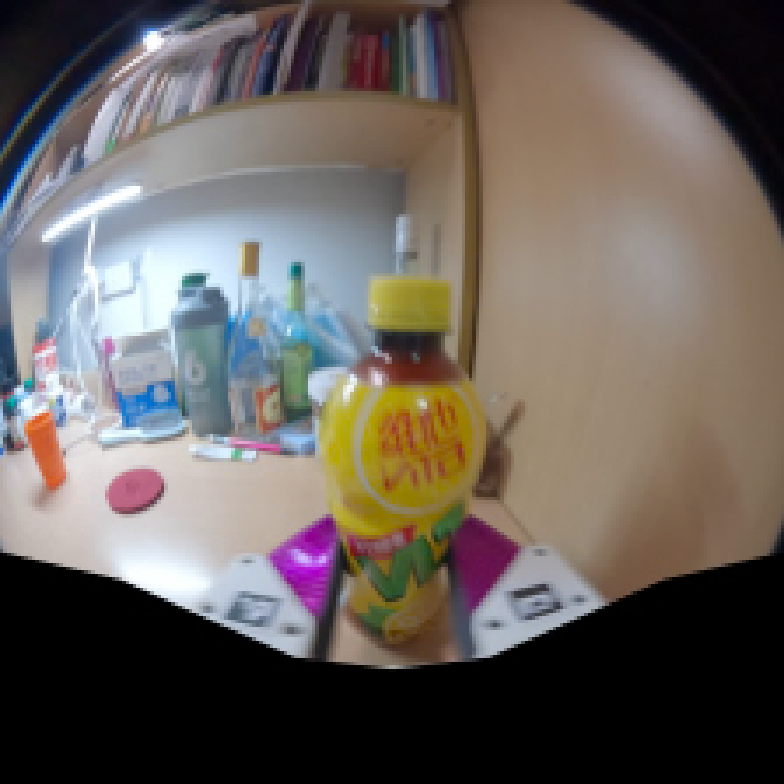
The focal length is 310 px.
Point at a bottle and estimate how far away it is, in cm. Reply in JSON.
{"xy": [404, 435], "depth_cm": 8.1}
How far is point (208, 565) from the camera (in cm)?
18.4
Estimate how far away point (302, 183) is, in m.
0.515
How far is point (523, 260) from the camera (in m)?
0.252
